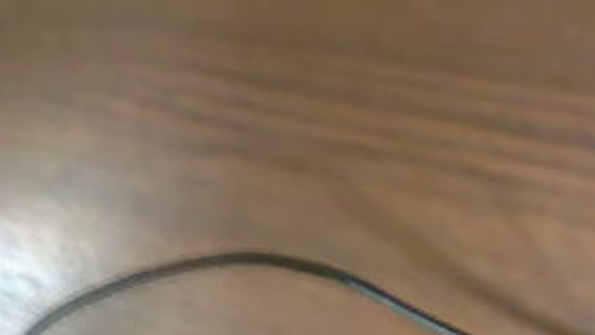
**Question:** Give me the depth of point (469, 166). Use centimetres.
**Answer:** Relative to the camera, point (469, 166) sits at a depth of 28.0 centimetres.

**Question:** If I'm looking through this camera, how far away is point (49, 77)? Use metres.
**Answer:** Point (49, 77) sits 0.353 metres from the camera.

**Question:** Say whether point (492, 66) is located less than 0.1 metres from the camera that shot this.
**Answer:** no

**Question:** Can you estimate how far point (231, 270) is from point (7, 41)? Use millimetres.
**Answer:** The Euclidean distance from point (7, 41) to point (231, 270) measures 179 millimetres.

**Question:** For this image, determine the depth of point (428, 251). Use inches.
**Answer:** In camera coordinates, point (428, 251) has a depth of 11.5 inches.

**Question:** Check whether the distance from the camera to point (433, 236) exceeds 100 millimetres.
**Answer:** yes

